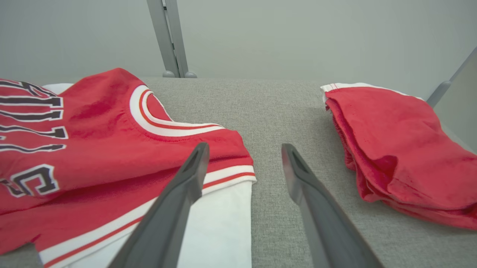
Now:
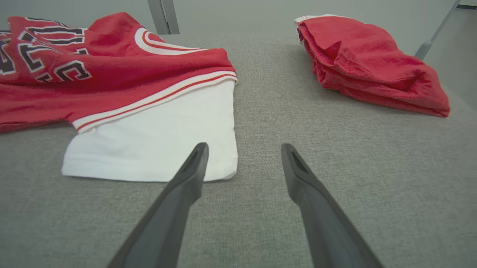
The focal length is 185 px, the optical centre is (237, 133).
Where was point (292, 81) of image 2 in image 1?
[321, 176]
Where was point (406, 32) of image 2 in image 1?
[423, 71]
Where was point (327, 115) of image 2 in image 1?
[370, 243]
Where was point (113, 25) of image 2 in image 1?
[103, 90]
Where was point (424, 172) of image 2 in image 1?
out of view
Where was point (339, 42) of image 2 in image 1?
[393, 158]
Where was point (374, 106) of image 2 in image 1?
[423, 223]
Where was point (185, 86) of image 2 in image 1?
hidden
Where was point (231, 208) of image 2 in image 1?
out of view
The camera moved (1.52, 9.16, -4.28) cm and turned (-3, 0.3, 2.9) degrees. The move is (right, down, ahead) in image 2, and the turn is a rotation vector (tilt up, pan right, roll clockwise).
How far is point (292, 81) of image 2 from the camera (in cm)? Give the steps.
In image 1: (321, 176)
Lens distortion: small
With the camera's turn undone = (321, 176) rotated by (3, -0.3, -2.9) degrees = (321, 162)
Shift in y = 162 - 81 = 81 px
Pixels from centre = 162 - 133 = 29 px
Depth = (focal length × move down - pixels from centre × move ahead) / shift = (185 × 9.16 - 29 × (-4.28)) / 81 = (1694.6 - (-124.12)) / 81 = 1818.72 / 81 = 22.5 cm
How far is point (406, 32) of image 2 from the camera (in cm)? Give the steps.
In image 1: (423, 71)
Lens distortion: too large to triangulate
Estimated depth ≈ 67.2 cm
